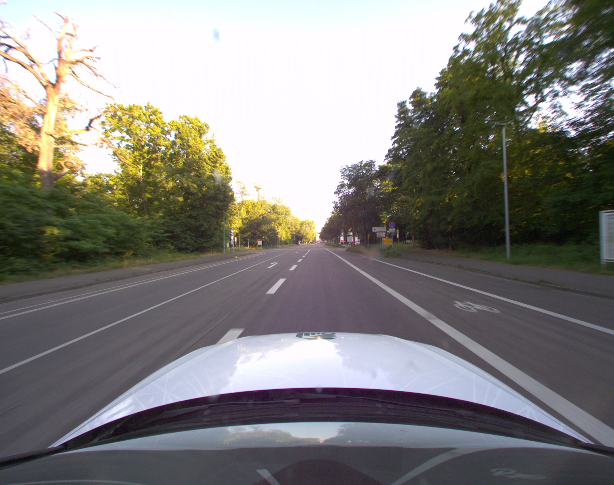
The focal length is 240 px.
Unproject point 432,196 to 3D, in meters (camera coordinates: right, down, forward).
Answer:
(10.07, -3.64, 19.19)

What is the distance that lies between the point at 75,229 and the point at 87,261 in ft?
7.83

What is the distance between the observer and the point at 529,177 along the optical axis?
15.4 meters

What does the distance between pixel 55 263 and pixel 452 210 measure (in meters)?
27.8

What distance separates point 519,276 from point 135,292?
15.2 meters

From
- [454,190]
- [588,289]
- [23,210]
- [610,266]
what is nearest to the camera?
[588,289]

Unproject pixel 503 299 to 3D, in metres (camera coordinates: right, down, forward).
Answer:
(5.33, 1.51, 6.45)

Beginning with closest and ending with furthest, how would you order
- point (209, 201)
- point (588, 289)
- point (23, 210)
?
point (588, 289) < point (23, 210) < point (209, 201)

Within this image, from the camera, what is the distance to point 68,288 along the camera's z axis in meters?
10.8

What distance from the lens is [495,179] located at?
1697 centimetres

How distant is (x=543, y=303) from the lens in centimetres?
599

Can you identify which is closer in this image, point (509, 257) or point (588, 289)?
point (588, 289)

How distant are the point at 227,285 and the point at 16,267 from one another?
11779 millimetres

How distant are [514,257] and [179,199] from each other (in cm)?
3305

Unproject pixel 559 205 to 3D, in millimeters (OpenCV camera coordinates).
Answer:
(14300, -2049, 13359)

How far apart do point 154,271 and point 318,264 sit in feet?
37.5

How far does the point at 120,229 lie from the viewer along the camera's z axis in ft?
66.7

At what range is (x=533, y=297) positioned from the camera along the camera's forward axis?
6.80 metres

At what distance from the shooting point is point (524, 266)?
12.5m

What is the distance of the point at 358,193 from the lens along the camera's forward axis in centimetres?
3118

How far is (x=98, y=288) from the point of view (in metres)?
11.1

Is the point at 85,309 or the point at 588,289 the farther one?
the point at 588,289

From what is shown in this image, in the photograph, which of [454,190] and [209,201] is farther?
[209,201]
